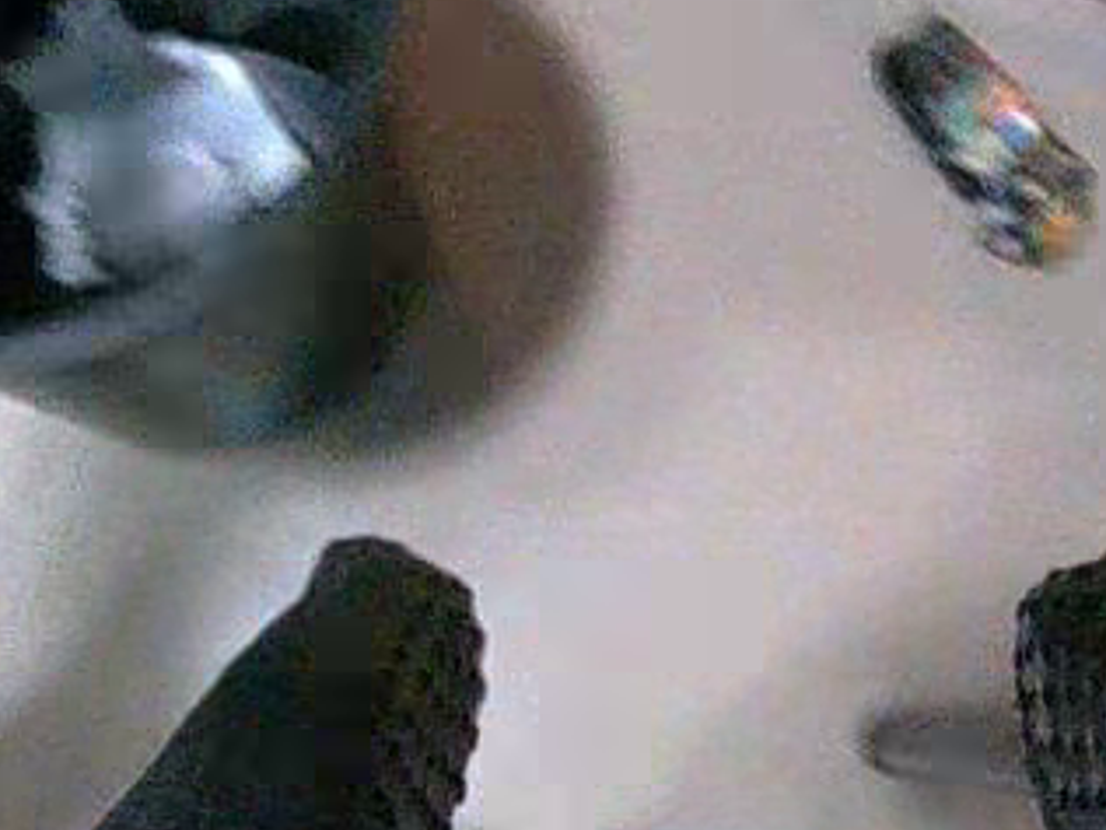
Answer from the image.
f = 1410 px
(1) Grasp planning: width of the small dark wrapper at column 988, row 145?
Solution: 5.5 cm
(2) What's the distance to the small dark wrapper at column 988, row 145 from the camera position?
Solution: 65.1 cm
